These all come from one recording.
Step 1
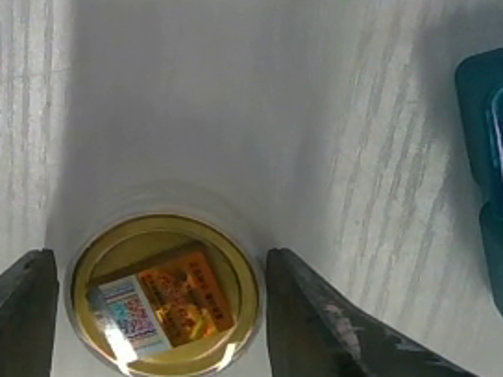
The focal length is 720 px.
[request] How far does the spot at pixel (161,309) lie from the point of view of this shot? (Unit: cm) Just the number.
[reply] 13
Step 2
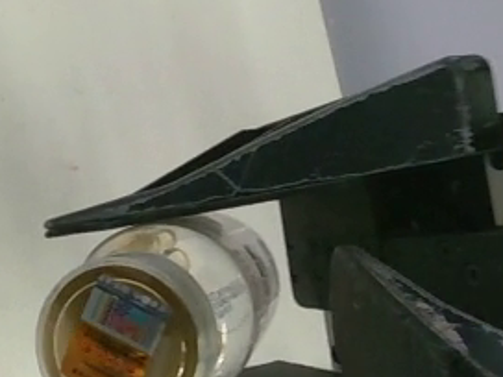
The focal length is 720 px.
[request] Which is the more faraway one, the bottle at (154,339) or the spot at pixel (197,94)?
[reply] spot at pixel (197,94)
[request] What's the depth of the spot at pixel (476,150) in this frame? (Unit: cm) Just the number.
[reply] 15
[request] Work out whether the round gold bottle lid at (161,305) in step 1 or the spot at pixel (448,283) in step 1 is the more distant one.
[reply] spot at pixel (448,283) in step 1
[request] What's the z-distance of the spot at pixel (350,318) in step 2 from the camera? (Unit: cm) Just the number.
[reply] 14
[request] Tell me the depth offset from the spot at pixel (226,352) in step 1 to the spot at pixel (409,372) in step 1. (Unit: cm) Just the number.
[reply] -5
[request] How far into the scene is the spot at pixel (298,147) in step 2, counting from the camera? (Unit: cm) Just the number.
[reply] 18
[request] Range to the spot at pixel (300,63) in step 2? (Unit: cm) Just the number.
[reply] 64
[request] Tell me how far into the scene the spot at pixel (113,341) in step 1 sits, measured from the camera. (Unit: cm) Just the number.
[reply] 13
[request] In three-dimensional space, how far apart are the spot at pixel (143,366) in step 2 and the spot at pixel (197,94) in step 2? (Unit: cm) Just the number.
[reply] 40
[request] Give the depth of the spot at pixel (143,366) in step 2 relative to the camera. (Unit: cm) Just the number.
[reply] 16
